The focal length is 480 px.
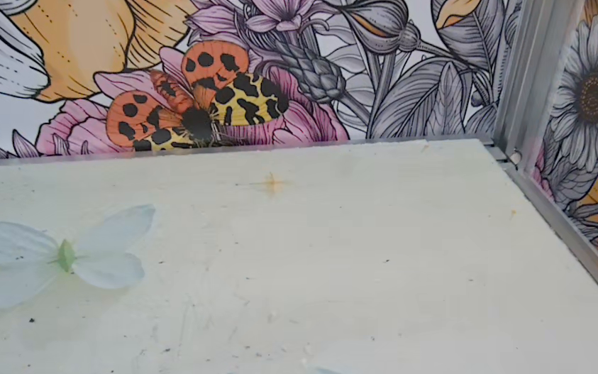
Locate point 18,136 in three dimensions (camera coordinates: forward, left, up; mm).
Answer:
(458, 227, 33)

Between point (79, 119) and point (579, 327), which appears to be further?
point (79, 119)

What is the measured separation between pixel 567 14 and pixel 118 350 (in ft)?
1.414

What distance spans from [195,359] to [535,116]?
1.278 ft

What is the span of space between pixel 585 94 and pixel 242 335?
0.354m

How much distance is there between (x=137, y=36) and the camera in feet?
1.404

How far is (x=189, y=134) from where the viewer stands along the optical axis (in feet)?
1.552

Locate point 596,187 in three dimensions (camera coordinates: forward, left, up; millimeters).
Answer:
(389, -266, 0)

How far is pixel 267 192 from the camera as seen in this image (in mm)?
377

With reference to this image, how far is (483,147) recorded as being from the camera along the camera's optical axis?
0.425 meters

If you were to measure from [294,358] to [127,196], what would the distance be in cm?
18.9

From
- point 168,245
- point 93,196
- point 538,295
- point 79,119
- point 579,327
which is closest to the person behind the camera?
point 579,327

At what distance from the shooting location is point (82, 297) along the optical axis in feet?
0.979

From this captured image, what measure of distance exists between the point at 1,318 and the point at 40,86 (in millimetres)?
209

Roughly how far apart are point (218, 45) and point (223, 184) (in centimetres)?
11.9

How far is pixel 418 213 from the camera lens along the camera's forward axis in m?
0.353

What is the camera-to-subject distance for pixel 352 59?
0.453 m

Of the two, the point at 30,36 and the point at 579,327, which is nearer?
the point at 579,327

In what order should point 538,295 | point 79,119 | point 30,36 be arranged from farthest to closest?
1. point 79,119
2. point 30,36
3. point 538,295

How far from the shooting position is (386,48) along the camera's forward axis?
45.1 cm

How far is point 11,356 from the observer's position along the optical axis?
267 mm

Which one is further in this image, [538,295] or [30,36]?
[30,36]

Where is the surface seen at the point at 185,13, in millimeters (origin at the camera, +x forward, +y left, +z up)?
(422, 83, 123)
